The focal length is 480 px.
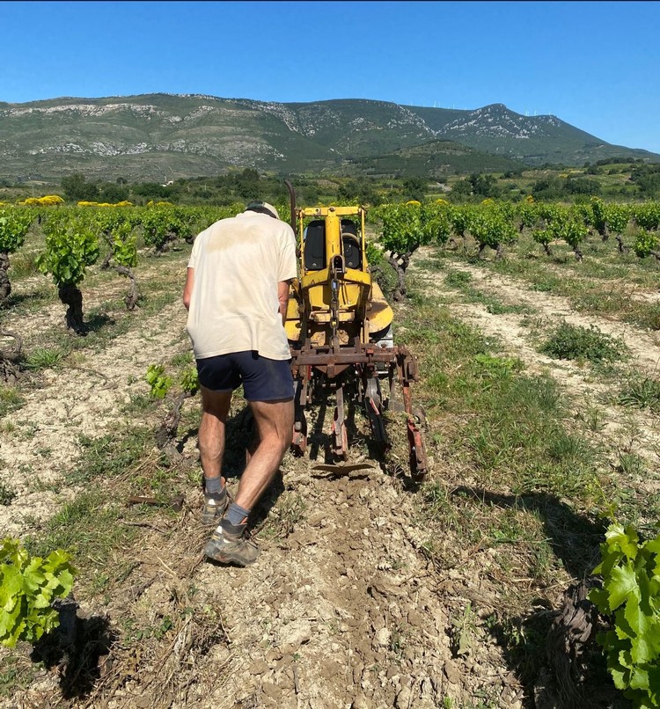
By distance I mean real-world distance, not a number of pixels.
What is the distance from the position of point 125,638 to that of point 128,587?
17.0 inches

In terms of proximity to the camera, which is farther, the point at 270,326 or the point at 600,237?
the point at 600,237

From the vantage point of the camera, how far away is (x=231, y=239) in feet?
10.5

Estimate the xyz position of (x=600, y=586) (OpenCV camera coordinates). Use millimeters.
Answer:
(1403, 1203, 2477)

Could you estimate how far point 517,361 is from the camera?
718 centimetres

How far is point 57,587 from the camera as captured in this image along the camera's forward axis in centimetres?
217

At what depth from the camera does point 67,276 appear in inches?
344

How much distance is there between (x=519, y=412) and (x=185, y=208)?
34.4m

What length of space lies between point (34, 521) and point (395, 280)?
12.2 meters

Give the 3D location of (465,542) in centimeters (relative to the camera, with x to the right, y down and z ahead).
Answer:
(100, 139, 352)

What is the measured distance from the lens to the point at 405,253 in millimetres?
13180

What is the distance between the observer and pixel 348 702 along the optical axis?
2506 mm

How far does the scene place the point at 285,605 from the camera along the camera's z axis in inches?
118

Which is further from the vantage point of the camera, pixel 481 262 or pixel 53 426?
pixel 481 262

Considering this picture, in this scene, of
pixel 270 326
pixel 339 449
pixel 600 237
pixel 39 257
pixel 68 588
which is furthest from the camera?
pixel 600 237

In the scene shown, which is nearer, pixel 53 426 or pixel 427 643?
pixel 427 643

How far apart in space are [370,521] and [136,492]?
208 centimetres

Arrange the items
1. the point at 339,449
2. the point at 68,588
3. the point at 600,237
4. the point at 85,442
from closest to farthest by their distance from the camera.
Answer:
1. the point at 68,588
2. the point at 339,449
3. the point at 85,442
4. the point at 600,237

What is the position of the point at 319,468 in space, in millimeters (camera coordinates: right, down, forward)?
(-85, 961, 4027)

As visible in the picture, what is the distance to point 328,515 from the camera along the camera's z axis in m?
3.83

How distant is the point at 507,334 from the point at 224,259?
698cm

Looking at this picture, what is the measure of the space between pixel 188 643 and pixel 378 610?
1.14 m

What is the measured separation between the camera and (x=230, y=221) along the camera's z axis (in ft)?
11.1
